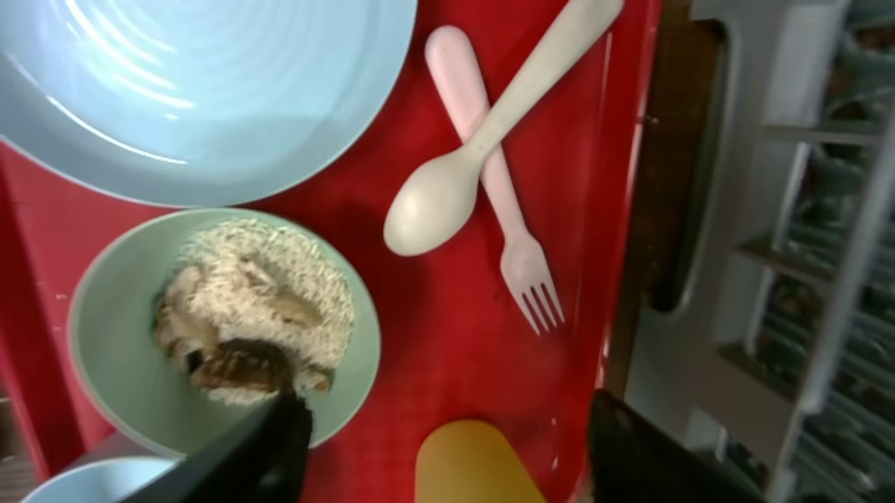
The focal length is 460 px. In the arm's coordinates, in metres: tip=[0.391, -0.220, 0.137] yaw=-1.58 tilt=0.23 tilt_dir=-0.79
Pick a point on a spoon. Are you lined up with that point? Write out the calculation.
Spoon: pixel (434, 203)
Where the gripper would land: (404, 254)
Gap right in the image ≈ 0.014 m
Gap up in the image ≈ 0.023 m
Image right, in the arm's axes = (cos(yaw), sin(yaw)) = (cos(-1.58), sin(-1.58)) = (-0.009, -1.000)
Image up, in the arm's axes = (-sin(yaw), cos(yaw)) = (1.000, -0.009)
Move = gap right * image right + gap up * image up = 0.014 * (-0.009, -1.000) + 0.023 * (1.000, -0.009) = (0.023, -0.014) m
New position = tip + move = (0.391, -0.220) + (0.023, -0.014) = (0.414, -0.234) m
Distance to move = sqrt(0.023^2 + (-0.014)^2) = 0.027 m
Lined up (within 0.02 m)? 0.027 >= 0.02, so no
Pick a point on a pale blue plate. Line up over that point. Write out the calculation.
Pale blue plate: pixel (185, 102)
Where the gripper would land: (404, 254)
Gap right in the image ≈ -0.091 m
Gap up in the image ≈ 0.064 m
Image right, in the arm's axes = (cos(yaw), sin(yaw)) = (cos(-1.58), sin(-1.58)) = (-0.009, -1.000)
Image up, in the arm's axes = (-sin(yaw), cos(yaw)) = (1.000, -0.009)
Move = gap right * image right + gap up * image up = -0.091 * (-0.009, -1.000) + 0.064 * (1.000, -0.009) = (0.065, 0.090) m
New position = tip + move = (0.391, -0.220) + (0.065, 0.090) = (0.456, -0.130) m
Distance to move = sqrt(0.065^2 + 0.090^2) = 0.111 m
Lined up to begin with (within 0.02 m)? 0.111 >= 0.02, so no
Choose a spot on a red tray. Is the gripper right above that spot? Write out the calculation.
Red tray: pixel (470, 368)
Where the gripper would land: (404, 254)
Gap right in the image ≈ 0.039 m
Gap up in the image ≈ -0.079 m
Image right, in the arm's axes = (cos(yaw), sin(yaw)) = (cos(-1.58), sin(-1.58)) = (-0.009, -1.000)
Image up, in the arm's axes = (-sin(yaw), cos(yaw)) = (1.000, -0.009)
Move = gap right * image right + gap up * image up = 0.039 * (-0.009, -1.000) + (-0.079) * (1.000, -0.009) = (-0.079, -0.038) m
New position = tip + move = (0.391, -0.220) + (-0.079, -0.038) = (0.312, -0.258) m
Distance to move = sqrt((-0.079)^2 + (-0.038)^2) = 0.088 m
Lined up (within 0.02 m)? 0.088 >= 0.02, so no
